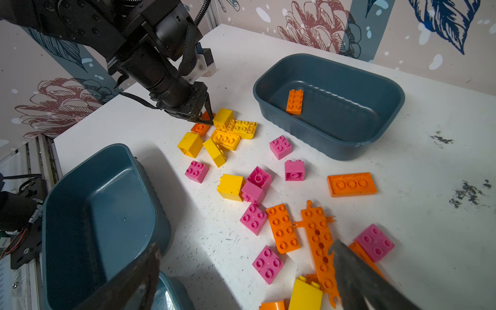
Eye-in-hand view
Judging by the picture, is the pink square lego at pixel [267, 264] right of the gripper or left of it?
=> right
in the photo, does the orange brick at pixel [355, 184] have to go down or up to get to the pink square lego at pixel [267, 264]?
=> down
Which way, left or right, should the orange brick at pixel [355, 184] be dragged across the image to reach the pink square lego at pixel [267, 264]?
=> left
The gripper should line up with the pink brick at pixel [254, 218]; which way should it move sideways?
=> right
Does 0.3 meters of forward motion overshoot the orange brick at pixel [355, 184], in terms of where the gripper's fingertips end up? Reply YES or NO.
=> YES
